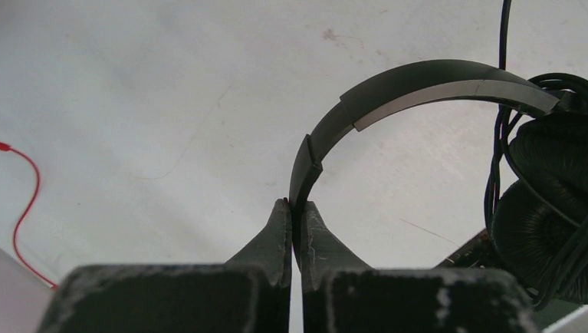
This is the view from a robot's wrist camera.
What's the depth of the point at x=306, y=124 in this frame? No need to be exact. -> 35 cm
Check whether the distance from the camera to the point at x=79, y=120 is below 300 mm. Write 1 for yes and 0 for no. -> 0
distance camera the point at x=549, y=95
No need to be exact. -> 11 cm
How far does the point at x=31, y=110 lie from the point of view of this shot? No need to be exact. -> 40 cm
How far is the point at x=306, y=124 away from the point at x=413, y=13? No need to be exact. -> 15 cm
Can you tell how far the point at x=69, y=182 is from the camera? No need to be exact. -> 42 cm
